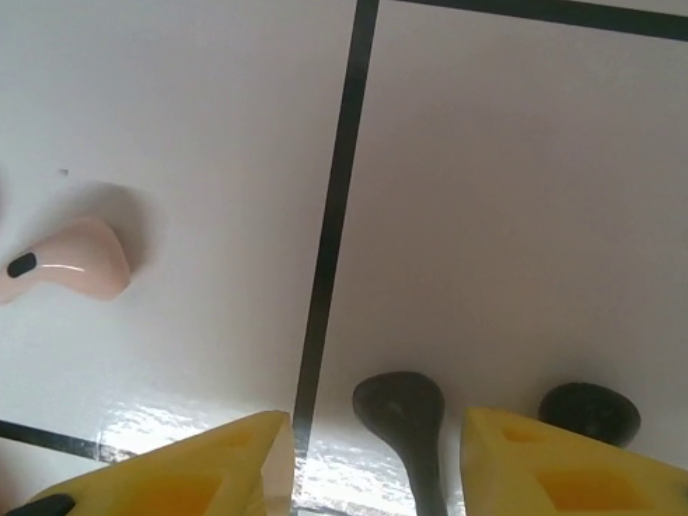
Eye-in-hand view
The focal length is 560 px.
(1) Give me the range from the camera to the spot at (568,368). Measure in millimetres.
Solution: 101
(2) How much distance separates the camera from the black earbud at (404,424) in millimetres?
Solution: 99
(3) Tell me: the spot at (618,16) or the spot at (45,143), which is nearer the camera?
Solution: spot at (618,16)
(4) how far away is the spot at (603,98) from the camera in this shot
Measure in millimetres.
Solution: 93
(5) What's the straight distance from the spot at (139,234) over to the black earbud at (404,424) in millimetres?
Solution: 62
